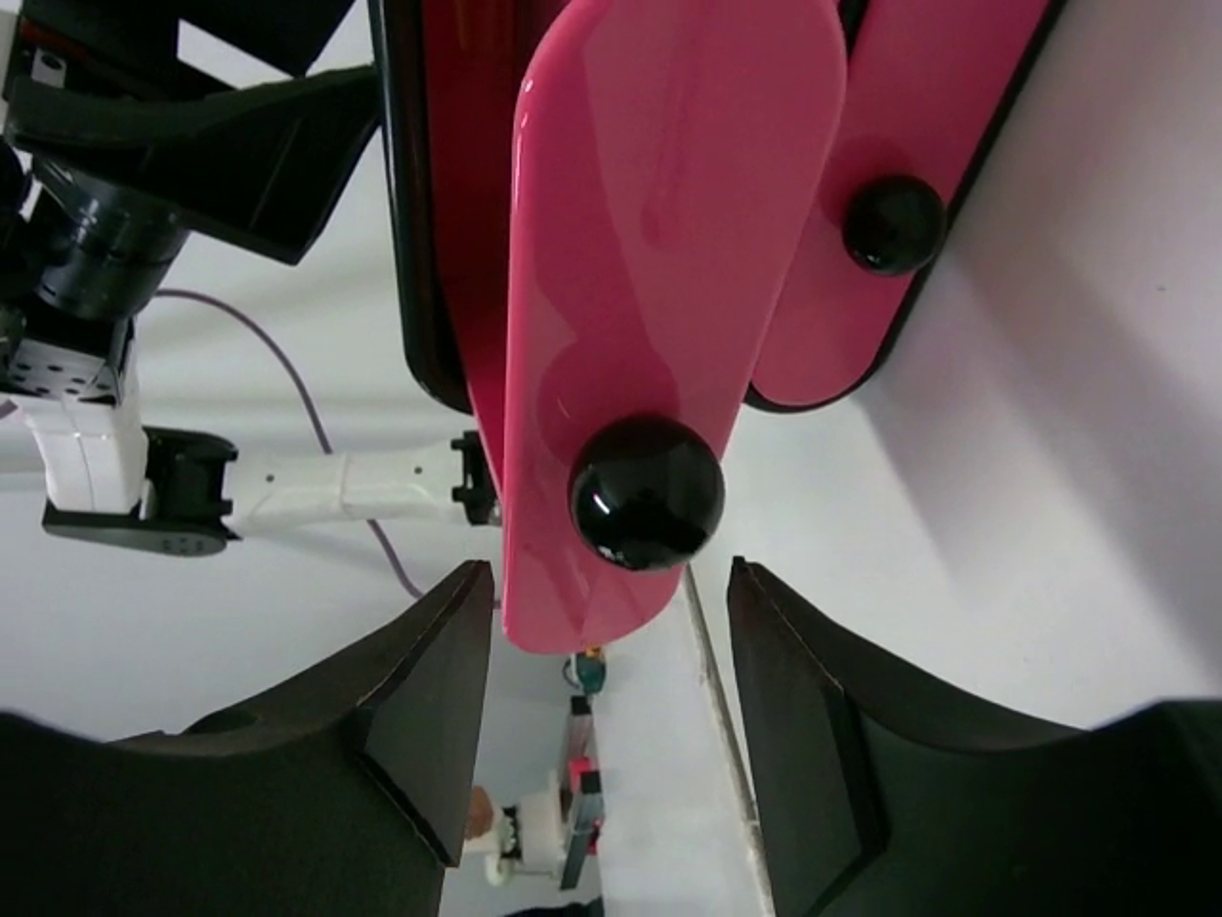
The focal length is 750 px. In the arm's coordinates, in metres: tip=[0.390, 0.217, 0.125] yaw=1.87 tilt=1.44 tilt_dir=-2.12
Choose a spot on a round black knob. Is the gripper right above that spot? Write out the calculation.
Round black knob: pixel (646, 493)
Where the gripper would land: (1173, 553)
Offset right in the image ≈ 0.024 m (as if seen from straight overhead; perspective puts the point's pixel left of the landing spot)
Offset up in the image ≈ 0.018 m
Image right, in the arm's axes = (cos(yaw), sin(yaw)) = (cos(1.87), sin(1.87)) = (-0.295, 0.956)
Image up, in the arm's axes = (-sin(yaw), cos(yaw)) = (-0.956, -0.295)
Move = offset right · image right + offset up · image up = 0.024 · (-0.295, 0.956) + 0.018 · (-0.956, -0.295) = (-0.024, 0.018) m
Target = tip + move = (0.390, 0.217) + (-0.024, 0.018) = (0.366, 0.235) m
Length of the move = √((-0.024)² + 0.018²) = 0.030 m
Lined up (within 0.02 m)? 0.030 ≥ 0.02, so no
